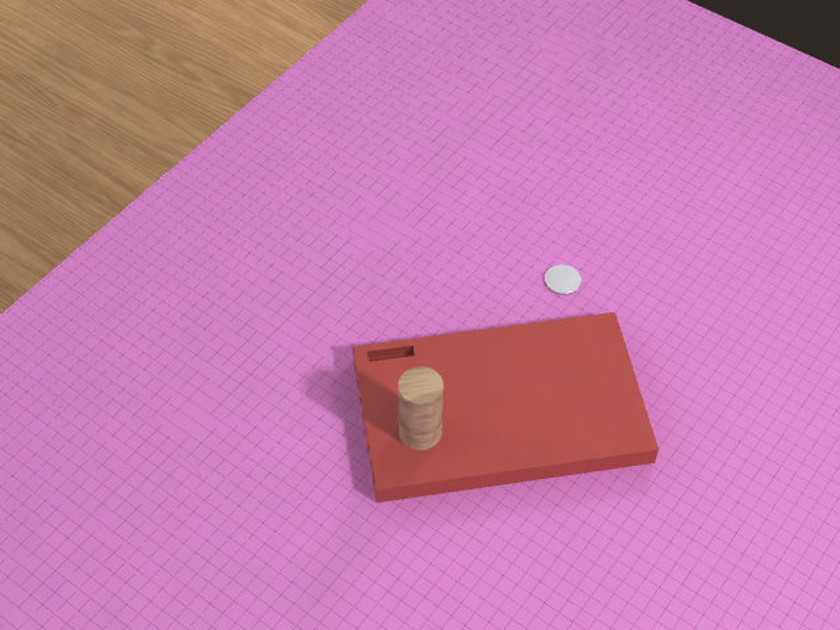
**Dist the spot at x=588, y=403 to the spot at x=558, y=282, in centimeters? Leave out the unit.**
11.0

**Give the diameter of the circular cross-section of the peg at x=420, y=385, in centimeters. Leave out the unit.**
2.7

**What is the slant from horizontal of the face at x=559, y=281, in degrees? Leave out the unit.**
0

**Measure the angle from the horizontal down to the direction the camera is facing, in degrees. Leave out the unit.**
53

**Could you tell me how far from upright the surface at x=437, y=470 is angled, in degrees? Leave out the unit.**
90

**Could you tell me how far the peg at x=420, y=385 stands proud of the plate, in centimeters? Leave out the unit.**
5.2

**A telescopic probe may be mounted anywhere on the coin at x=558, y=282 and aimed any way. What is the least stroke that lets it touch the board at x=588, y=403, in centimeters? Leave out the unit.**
3.1

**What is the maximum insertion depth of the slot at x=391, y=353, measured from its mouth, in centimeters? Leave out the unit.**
0.7

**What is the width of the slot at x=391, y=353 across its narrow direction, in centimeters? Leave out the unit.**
0.8

